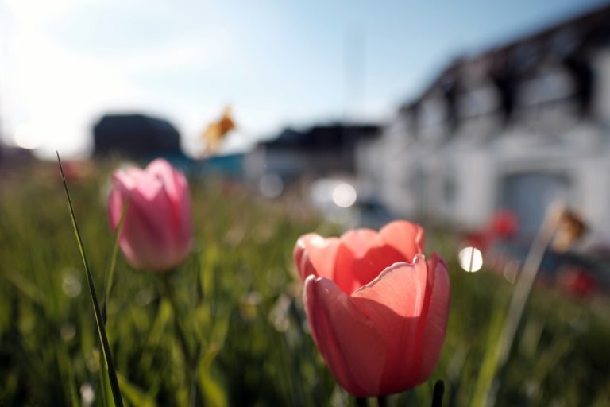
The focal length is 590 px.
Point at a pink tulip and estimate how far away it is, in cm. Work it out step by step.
Pixel: (376, 305)
Opposite edges: (352, 230), (401, 389)
Size in the image = √((401 - 352)² + (389 - 230)²) = 166 px
Physical size ≈ 6.3 cm
Distance from the camera = focal length × physical size / size in the image = 590 × 6.3 / 166 = 22.4 cm
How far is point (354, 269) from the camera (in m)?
0.247
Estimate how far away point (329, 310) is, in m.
0.219
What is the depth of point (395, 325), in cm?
22.6
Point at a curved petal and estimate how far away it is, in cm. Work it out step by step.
Pixel: (398, 319)
Opposite edges: (396, 264), (398, 391)
Size in the image = √((398 - 396)² + (391 - 264)²) = 127 px
Physical size ≈ 4.8 cm
Distance from the camera = focal length × physical size / size in the image = 590 × 4.8 / 127 = 22.3 cm
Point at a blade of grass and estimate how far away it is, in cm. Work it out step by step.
Pixel: (111, 266)
Opposite edges: (105, 325), (127, 203)
Size in the image = √((127 - 105)² + (325 - 203)²) = 124 px
Physical size ≈ 5.1 cm
Distance from the camera = focal length × physical size / size in the image = 590 × 5.1 / 124 = 24.3 cm
